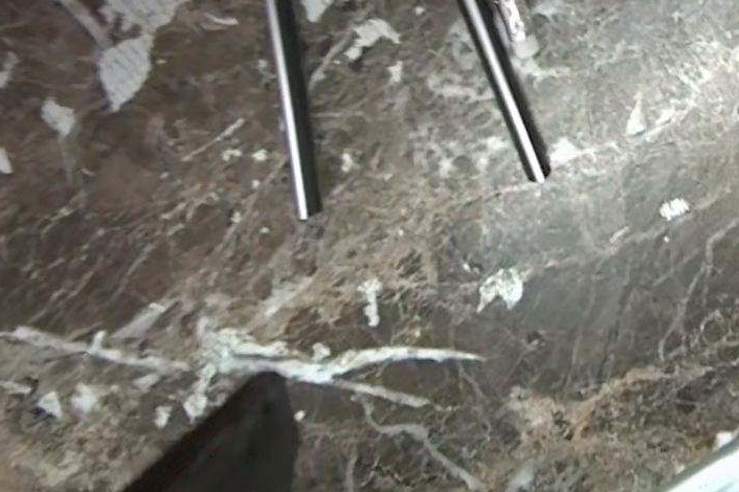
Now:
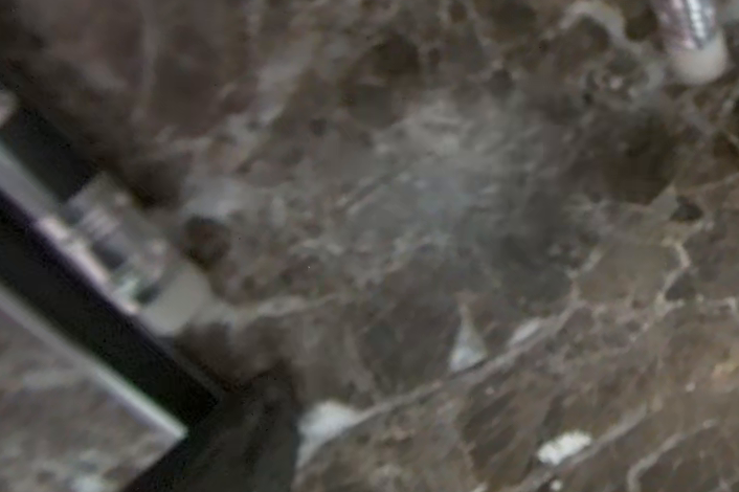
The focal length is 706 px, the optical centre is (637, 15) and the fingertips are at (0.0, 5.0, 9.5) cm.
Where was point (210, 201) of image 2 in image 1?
[546, 7]
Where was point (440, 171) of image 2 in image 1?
[642, 9]
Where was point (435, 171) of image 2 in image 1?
[641, 9]
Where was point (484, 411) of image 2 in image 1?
[637, 168]
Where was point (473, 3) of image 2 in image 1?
out of view
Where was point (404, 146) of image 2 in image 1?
out of view
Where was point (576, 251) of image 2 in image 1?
[696, 70]
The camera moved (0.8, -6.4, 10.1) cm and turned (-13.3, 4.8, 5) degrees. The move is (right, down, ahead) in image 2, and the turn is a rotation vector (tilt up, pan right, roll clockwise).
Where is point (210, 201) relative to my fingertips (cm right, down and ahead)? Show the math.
In image 1: (546, 7)
Lens distortion: small
With the camera's turn undone = (546, 7) rotated by (13.3, -4.8, -5) degrees = (474, -150)
Disparity in y = -150 − 201 = -351 px
Pixels from centre = -150 − 15 = -165 px
Depth = (focal length × move down − pixels from centre × move ahead) / disparity = (706 × (-6.4) − (-165) × 10.1) / (-351) = (-4518.4 − (-1666.5)) / (-351) = -2851.9 / (-351) = 8.1 cm
Right of the camera = (x − centre x) × depth / focal length = (210 − 637) × 8.1 / 706 = -4.9 cm
Down from the camera = (y − centre y) × depth / focal length = (201 − 15) × 8.1 / 706 = 2.1 cm
Offset = (right, down, depth) − fingertips = (-4.9, 2.1, 8.1) − (0.0, 5.0, 9.5) = (-4.9, -2.9, -1.4) cm
Would closing now pinch that exact spot? no
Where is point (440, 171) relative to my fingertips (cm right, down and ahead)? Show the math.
In image 1: (642, 9)
Lens distortion: small
With the camera's turn undone = (642, 9) rotated by (13.3, -4.8, -5) degrees = (574, -156)
Disparity in y = -156 − 171 = -327 px
Pixels from centre = -156 − 15 = -171 px
Depth = (focal length × move down − pixels from centre × move ahead) / disparity = (706 × (-6.4) − (-171) × 10.1) / (-327) = (-4518.4 − (-1727.1)) / (-327) = -2791.3 / (-327) = 8.5 cm
Right of the camera = (x − centre x) × depth / focal length = (440 − 637) × 8.5 / 706 = -2.4 cm
Down from the camera = (y − centre y) × depth / focal length = (171 − 15) × 8.5 / 706 = 1.9 cm
Offset = (right, down, depth) − fingertips = (-2.4, 1.9, 8.5) − (0.0, 5.0, 9.5) = (-2.4, -3.1, -1.0) cm
Would closing now pinch that exact spot? no
